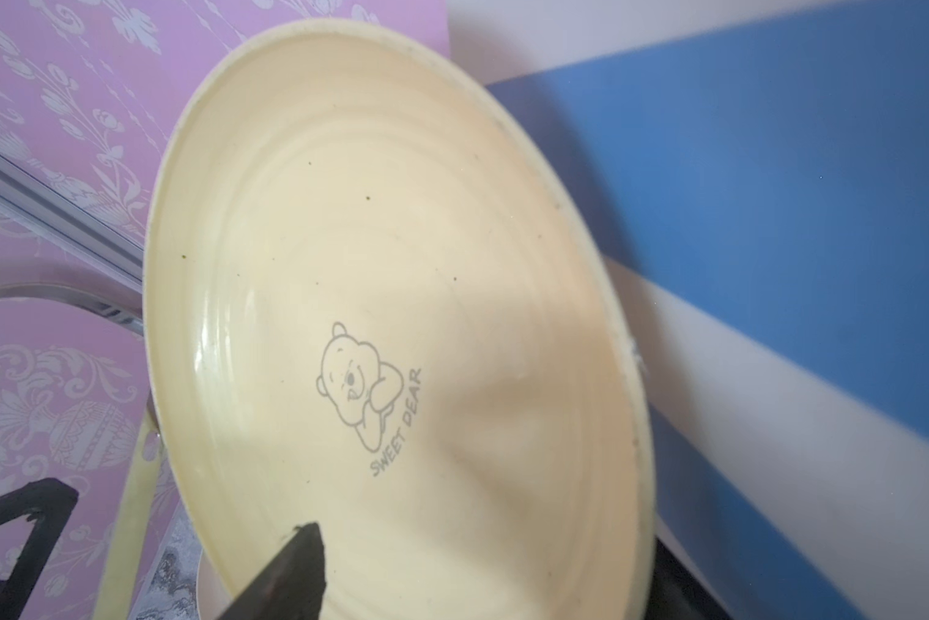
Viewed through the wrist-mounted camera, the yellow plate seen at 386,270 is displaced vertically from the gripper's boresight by 4.1 cm up.
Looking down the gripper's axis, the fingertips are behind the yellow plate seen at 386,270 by 5.5 cm.
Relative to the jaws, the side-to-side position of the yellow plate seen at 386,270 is 2.3 cm left.
